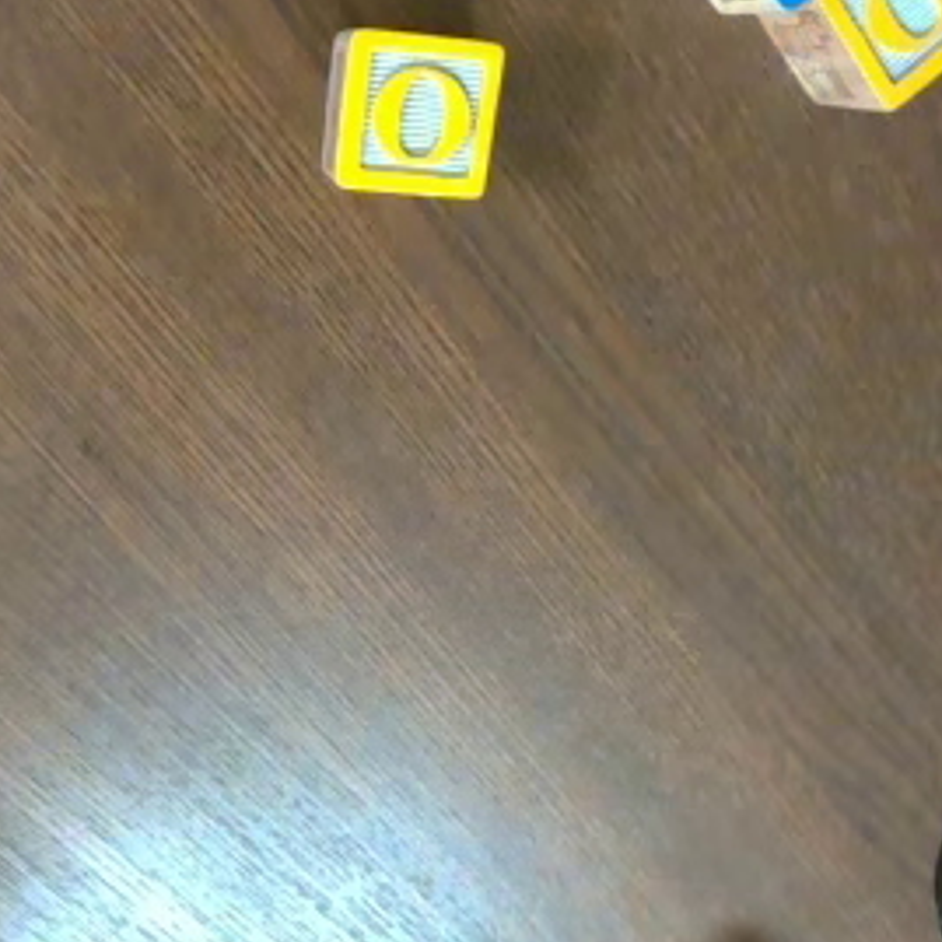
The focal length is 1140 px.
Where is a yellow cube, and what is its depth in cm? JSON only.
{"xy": [407, 78], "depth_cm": 21.8}
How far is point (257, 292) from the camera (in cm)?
26.5
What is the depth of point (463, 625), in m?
0.298
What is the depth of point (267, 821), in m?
0.313
